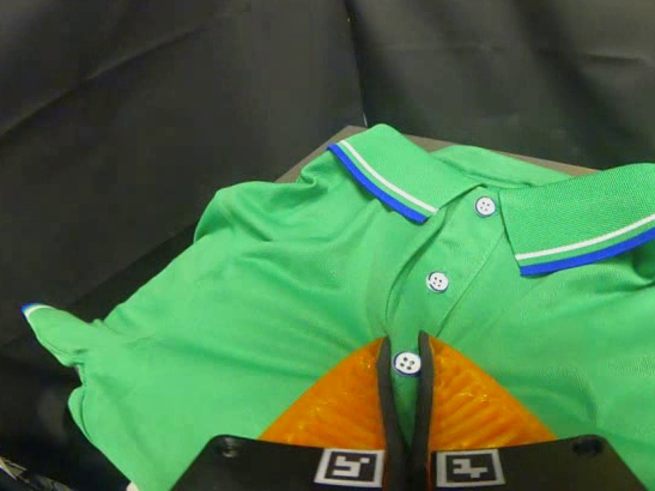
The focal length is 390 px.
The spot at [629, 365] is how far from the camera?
115 mm.
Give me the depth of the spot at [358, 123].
791 mm.
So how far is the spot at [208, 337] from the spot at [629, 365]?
185 mm.
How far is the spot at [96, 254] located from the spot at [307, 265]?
572 mm.
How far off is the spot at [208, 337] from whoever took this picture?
182 mm.
